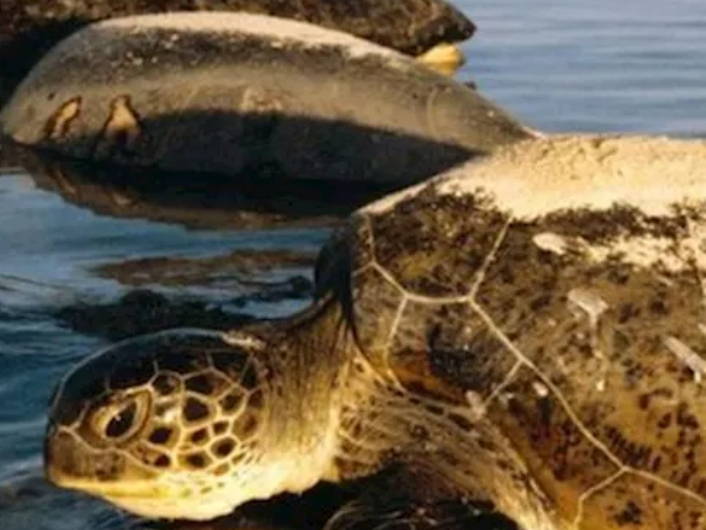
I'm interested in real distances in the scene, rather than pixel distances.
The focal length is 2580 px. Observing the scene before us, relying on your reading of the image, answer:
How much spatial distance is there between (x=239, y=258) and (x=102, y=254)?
470mm

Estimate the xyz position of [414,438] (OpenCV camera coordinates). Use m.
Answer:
(0.15, 0.41, 6.14)

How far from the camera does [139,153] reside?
1029 cm

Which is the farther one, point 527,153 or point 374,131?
point 374,131

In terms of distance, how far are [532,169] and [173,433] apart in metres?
1.15

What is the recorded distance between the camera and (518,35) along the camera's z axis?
1306cm

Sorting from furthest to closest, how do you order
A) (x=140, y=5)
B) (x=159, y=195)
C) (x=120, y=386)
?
(x=140, y=5), (x=159, y=195), (x=120, y=386)

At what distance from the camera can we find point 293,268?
28.7 ft

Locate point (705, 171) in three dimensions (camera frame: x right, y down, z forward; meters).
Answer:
(0.87, -0.23, 6.38)

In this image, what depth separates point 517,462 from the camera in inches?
235

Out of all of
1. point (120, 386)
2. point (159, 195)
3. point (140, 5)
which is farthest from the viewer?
point (140, 5)

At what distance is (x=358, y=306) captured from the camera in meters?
6.15

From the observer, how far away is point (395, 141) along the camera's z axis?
9965 mm

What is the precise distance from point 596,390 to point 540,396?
13 centimetres

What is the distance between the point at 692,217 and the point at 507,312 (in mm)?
534

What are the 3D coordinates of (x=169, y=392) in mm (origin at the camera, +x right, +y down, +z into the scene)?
(-422, 293, 6005)

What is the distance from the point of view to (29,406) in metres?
7.08

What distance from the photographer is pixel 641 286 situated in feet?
19.7

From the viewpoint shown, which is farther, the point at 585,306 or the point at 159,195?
the point at 159,195

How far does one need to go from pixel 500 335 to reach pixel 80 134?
4698mm

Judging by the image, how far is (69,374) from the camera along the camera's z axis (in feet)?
19.9

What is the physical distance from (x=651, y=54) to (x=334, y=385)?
6.60 meters

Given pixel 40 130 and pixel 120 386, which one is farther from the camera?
pixel 40 130
